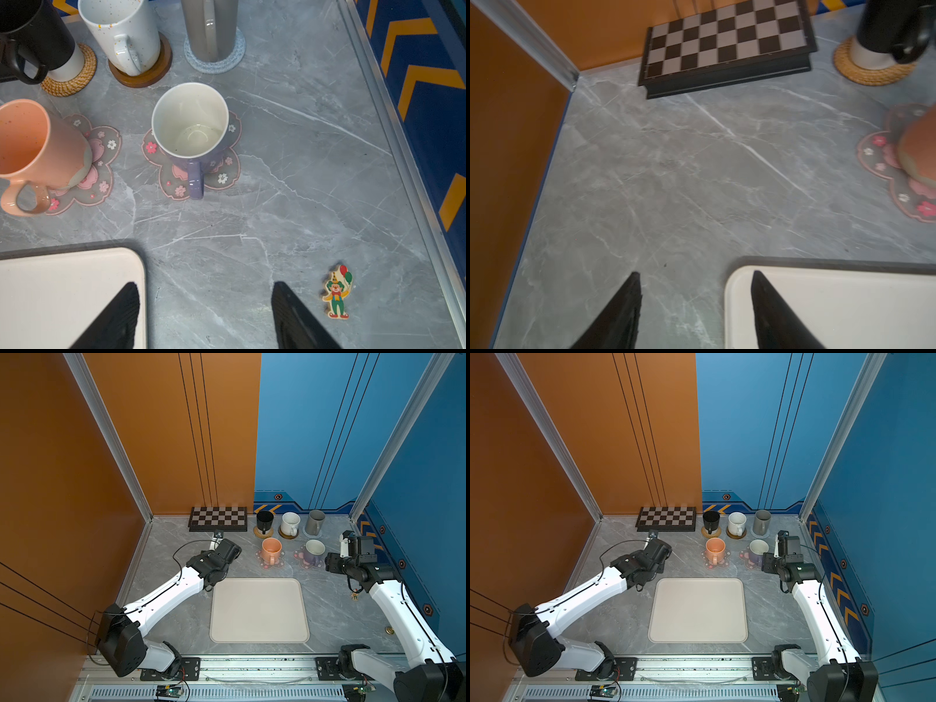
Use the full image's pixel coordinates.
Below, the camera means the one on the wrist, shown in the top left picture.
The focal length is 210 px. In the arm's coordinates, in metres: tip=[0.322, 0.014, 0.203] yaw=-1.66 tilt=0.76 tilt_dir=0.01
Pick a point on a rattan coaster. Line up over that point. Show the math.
Rattan coaster: pixel (74, 84)
Going straight down, the gripper lands at: (217, 257)
Gap right in the image ≈ -0.240 m
Gap up in the image ≈ 0.266 m
Image right, in the arm's axes = (cos(yaw), sin(yaw)) = (cos(-1.66), sin(-1.66)) = (-0.089, -0.996)
Image up, in the arm's axes = (-sin(yaw), cos(yaw)) = (0.996, -0.089)
Move = gap right · image right + gap up · image up = -0.240 · (-0.089, -0.996) + 0.266 · (0.996, -0.089) = (0.286, 0.215) m
New position = tip + move = (0.322, 0.014) + (0.286, 0.215) = (0.608, 0.229) m
Length of the move = √(0.286² + 0.215²) = 0.358 m
Lined up before the move (within 0.02 m)? 0.358 ≥ 0.02, so no
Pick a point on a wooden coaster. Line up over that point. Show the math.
Wooden coaster: pixel (145, 79)
Going straight down, the gripper lands at: (217, 257)
Gap right in the image ≈ -0.111 m
Gap up in the image ≈ 0.260 m
Image right, in the arm's axes = (cos(yaw), sin(yaw)) = (cos(-1.66), sin(-1.66)) = (-0.089, -0.996)
Image up, in the arm's axes = (-sin(yaw), cos(yaw)) = (0.996, -0.089)
Move = gap right · image right + gap up · image up = -0.111 · (-0.089, -0.996) + 0.260 · (0.996, -0.089) = (0.269, 0.087) m
New position = tip + move = (0.322, 0.014) + (0.269, 0.087) = (0.591, 0.101) m
Length of the move = √(0.269² + 0.087²) = 0.283 m
Lined up before the move (within 0.02 m)? 0.283 ≥ 0.02, so no
